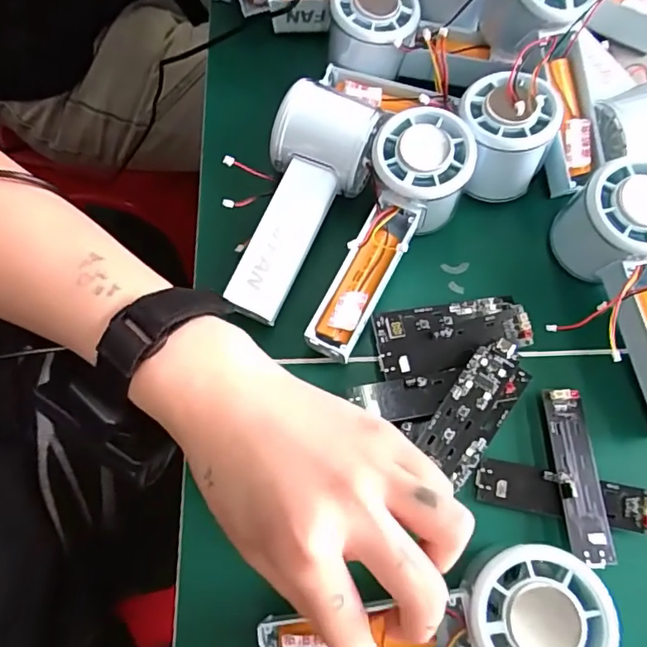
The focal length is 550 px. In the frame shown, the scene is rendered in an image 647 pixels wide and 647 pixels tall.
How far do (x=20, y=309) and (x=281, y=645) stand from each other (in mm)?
209

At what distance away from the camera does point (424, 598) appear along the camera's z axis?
0.201 meters

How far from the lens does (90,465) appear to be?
0.371 metres

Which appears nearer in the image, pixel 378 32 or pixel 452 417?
pixel 452 417

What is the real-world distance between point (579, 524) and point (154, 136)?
57.0cm

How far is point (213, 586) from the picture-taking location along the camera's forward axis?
27.5cm

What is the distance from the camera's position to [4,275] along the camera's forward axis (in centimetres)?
27.2

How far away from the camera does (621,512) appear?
29.1cm

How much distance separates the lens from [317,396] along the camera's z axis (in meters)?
0.256

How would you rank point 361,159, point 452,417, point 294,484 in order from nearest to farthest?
point 294,484 < point 452,417 < point 361,159

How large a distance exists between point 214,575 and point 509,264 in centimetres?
27.2

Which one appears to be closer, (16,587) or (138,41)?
(16,587)

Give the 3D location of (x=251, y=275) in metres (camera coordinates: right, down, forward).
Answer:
(-0.041, -0.028, 0.316)

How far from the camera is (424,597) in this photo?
200 mm

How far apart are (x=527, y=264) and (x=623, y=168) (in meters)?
0.089

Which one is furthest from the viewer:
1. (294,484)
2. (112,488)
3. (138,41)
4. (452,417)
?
(138,41)

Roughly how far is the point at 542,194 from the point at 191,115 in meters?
0.406

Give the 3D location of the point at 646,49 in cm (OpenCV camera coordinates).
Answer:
(23.8, -20.2, 40.4)

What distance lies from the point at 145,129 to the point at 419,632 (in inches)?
22.55

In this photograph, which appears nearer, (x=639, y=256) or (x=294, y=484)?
(x=294, y=484)

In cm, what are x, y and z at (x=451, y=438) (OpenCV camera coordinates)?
(6.7, 6.0, 28.9)

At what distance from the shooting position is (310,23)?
40.2 cm

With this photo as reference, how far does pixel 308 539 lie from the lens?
19.5 cm
